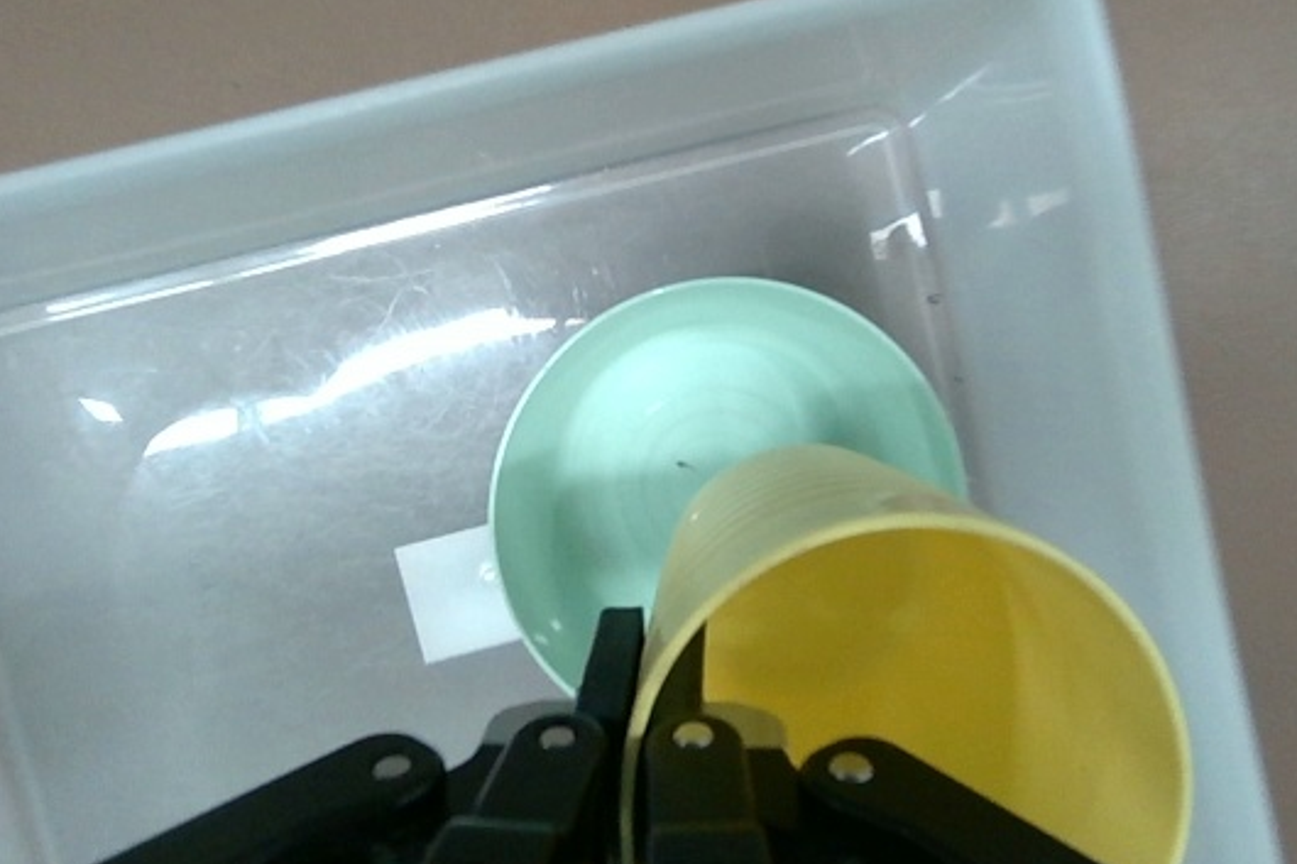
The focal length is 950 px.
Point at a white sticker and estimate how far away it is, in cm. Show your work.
Position in the image: (453, 595)
Edges: (441, 538), (473, 651)
Size in the image = sqrt((473 - 441)^2 + (651 - 538)^2) = 117 px
Physical size ≈ 3.5 cm
Depth = focal length * physical size / size in the image = 950 * 3.5 / 117 = 28.4 cm
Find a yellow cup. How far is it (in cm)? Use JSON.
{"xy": [943, 688], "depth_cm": 19.7}
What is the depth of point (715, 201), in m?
0.28
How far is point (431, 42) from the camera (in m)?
0.27
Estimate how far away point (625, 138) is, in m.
0.25
